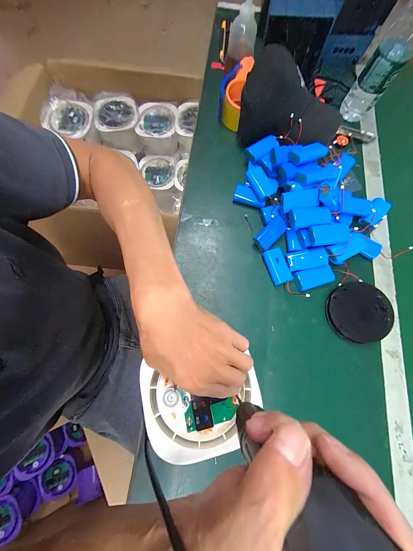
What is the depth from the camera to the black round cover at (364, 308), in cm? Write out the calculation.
Edge pixels: (325, 311), (394, 311)
Actual span across the view ≈ 12.7 cm
Apparent span = 394 - 325 = 69 px
Focal length ≈ 200 px
Depth = focal length · actual span / apparent span = 200 · 12.7 / 69 = 36.8 cm
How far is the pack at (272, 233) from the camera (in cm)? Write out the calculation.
Edge pixels: (284, 219), (258, 246)
Actual span across the view ≈ 7.4 cm
Apparent span = √((284 - 258)² + (246 - 219)²) = 37 px
Depth = focal length · actual span / apparent span = 200 · 7.4 / 37 = 40.0 cm
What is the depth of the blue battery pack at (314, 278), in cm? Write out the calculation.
Edge pixels: (295, 283), (333, 272)
Actual span across the view ≈ 7.5 cm
Apparent span = √((333 - 295)² + (283 - 272)²) = 40 px
Depth = focal length · actual span / apparent span = 200 · 7.5 / 40 = 37.5 cm
